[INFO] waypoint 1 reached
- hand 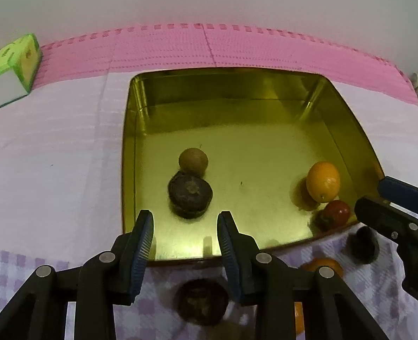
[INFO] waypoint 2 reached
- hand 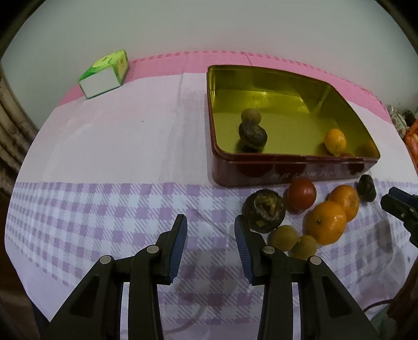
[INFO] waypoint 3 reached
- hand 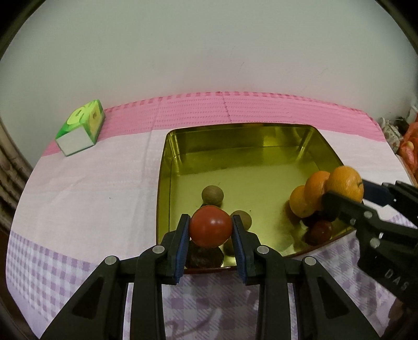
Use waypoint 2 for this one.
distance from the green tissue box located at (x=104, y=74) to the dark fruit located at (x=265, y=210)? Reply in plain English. Straight-line distance, the green tissue box located at (x=104, y=74) to the dark fruit located at (x=265, y=210): 14.9 inches.
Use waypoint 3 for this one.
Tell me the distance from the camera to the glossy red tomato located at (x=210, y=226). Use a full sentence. The estimated depth of the glossy red tomato located at (x=210, y=226) from the camera is 4.0 inches.
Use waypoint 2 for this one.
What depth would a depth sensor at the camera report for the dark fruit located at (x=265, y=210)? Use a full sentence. The dark fruit located at (x=265, y=210) has a depth from the camera of 5.0 inches.
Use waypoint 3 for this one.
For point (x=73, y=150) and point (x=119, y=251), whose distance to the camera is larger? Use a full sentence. Of point (x=73, y=150) and point (x=119, y=251), the camera is farther from point (x=73, y=150).
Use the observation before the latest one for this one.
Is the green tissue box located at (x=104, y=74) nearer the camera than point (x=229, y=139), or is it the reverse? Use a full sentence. Measured from the camera, the closer of the green tissue box located at (x=104, y=74) and point (x=229, y=139) is point (x=229, y=139).
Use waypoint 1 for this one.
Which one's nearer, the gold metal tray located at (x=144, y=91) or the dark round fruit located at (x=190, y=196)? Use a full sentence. Between the gold metal tray located at (x=144, y=91) and the dark round fruit located at (x=190, y=196), the one more in the foreground is the dark round fruit.
